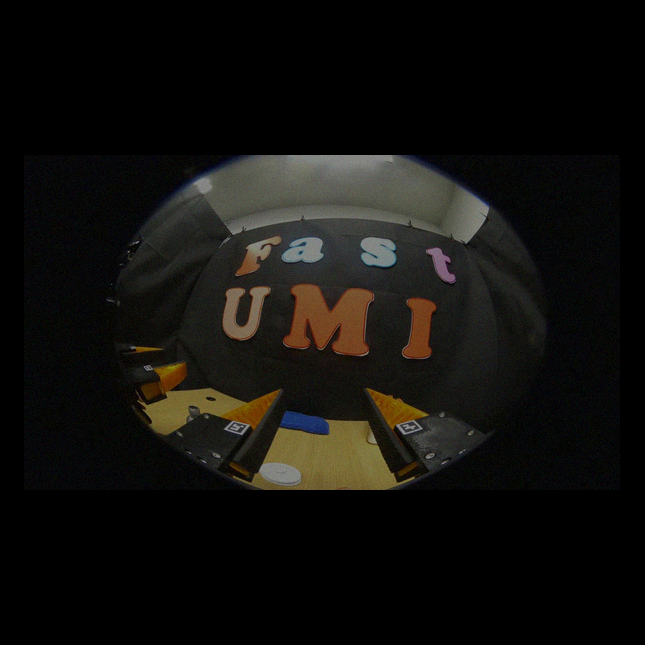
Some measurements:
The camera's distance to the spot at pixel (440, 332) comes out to 0.515 m.
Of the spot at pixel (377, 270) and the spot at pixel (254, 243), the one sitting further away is the spot at pixel (254, 243).
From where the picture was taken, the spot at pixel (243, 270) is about 0.755 m away.
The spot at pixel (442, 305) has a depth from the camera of 0.530 m.
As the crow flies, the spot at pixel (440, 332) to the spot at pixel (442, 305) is 0.145 m.
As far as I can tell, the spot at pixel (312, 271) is 0.683 m from the camera.
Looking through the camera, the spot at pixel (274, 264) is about 0.725 m away.
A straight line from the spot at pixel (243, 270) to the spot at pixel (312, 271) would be 0.448 m long.
